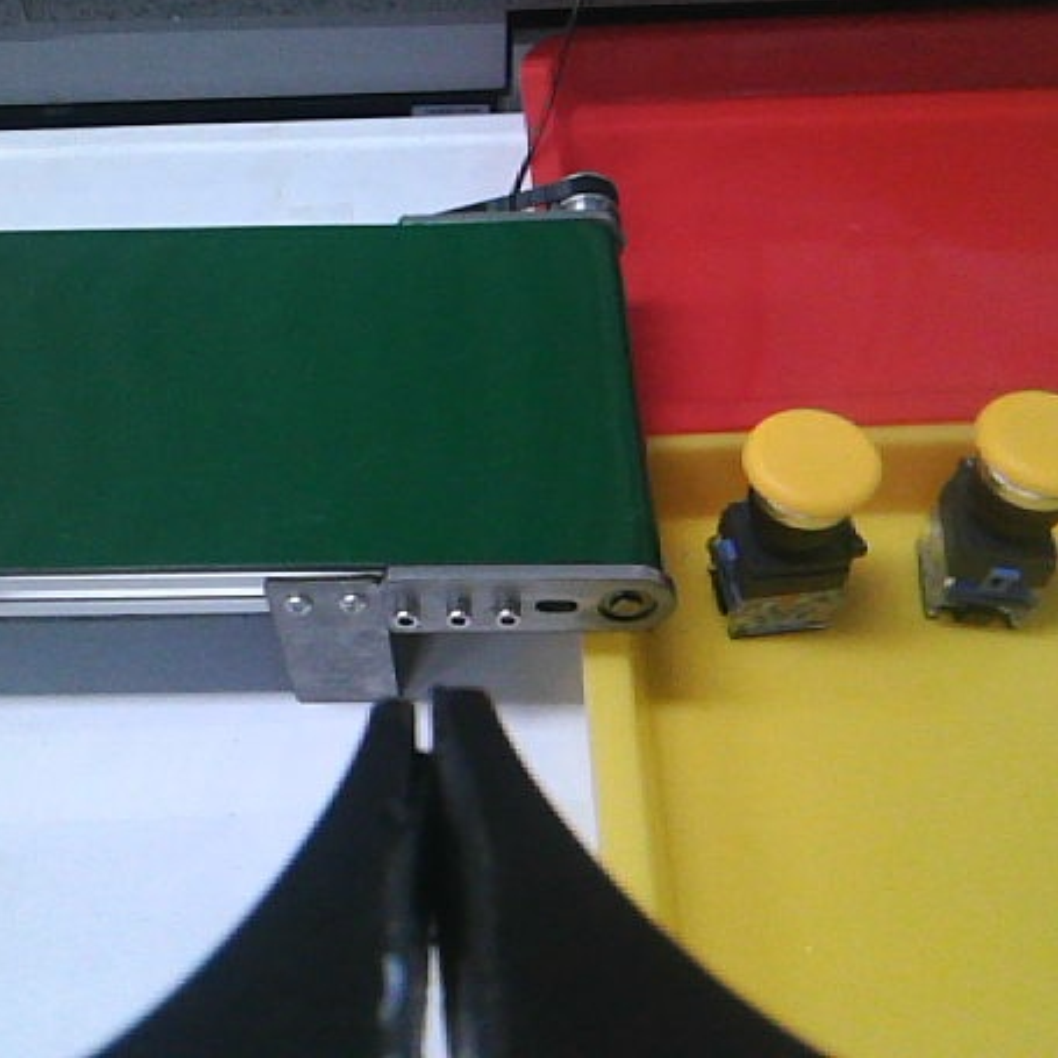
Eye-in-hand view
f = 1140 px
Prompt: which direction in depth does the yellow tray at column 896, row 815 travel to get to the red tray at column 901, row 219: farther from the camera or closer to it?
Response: farther

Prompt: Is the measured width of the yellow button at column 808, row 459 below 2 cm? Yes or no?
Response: No

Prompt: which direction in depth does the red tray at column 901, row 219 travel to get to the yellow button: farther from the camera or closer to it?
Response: closer

